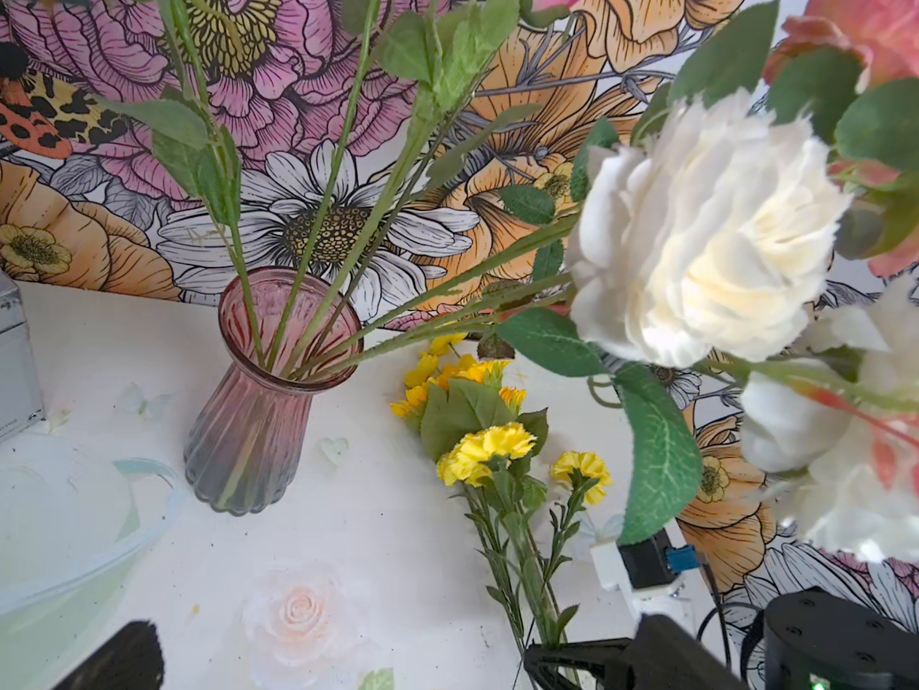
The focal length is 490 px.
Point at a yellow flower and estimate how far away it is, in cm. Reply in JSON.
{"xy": [585, 464], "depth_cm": 62.3}
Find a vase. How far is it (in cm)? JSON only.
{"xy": [249, 427], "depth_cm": 36.3}
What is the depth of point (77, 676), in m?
0.077
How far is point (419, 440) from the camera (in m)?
0.600
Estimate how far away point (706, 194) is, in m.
0.117
